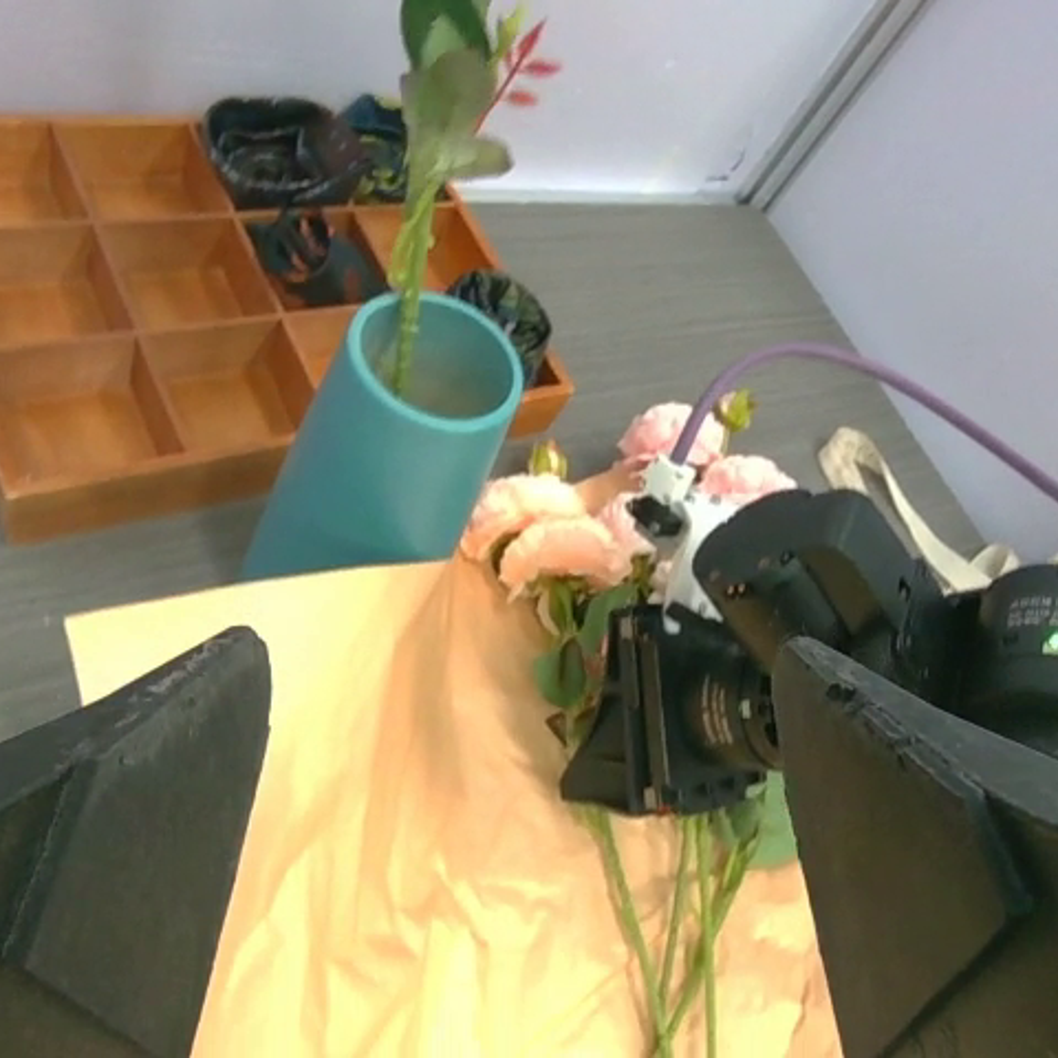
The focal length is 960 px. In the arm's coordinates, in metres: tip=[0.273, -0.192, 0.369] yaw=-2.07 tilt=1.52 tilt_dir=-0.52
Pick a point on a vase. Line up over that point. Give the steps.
Vase: at (386, 468)
Spot straight below the gripper: (204, 1022)
Error right in the image ≈ 0.009 m
Error up in the image ≈ 0.165 m
Image right, in the arm's axes = (cos(yaw), sin(yaw)) = (cos(-2.07), sin(-2.07)) = (-0.479, -0.878)
Image up, in the arm's axes = (-sin(yaw), cos(yaw)) = (0.878, -0.479)
Move = error right · image right + error up · image up = 0.009 · (-0.479, -0.878) + 0.165 · (0.878, -0.479) = (0.141, -0.087) m
New position = tip + move = (0.273, -0.192) + (0.141, -0.087) = (0.414, -0.279) m
Length of the move = √(0.141² + (-0.087)²) = 0.166 m
Lined up before moving (within 0.02 m)? 0.166 ≥ 0.02, so no
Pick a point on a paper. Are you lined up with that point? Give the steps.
Paper: at (419, 935)
Spot straight below the gripper: (204, 1022)
Error right in the image ≈ 0.086 m
Error up in the image ≈ 0.040 m
Image right, in the arm's axes = (cos(yaw), sin(yaw)) = (cos(-2.07), sin(-2.07)) = (-0.479, -0.878)
Image up, in the arm's axes = (-sin(yaw), cos(yaw)) = (0.878, -0.479)
Move = error right · image right + error up · image up = 0.086 · (-0.479, -0.878) + 0.040 · (0.878, -0.479) = (-0.006, -0.095) m
New position = tip + move = (0.273, -0.192) + (-0.006, -0.095) = (0.267, -0.287) m
Length of the move = √((-0.006)² + (-0.095)²) = 0.095 m
Lined up (within 0.02 m)? 0.095 ≥ 0.02, so no
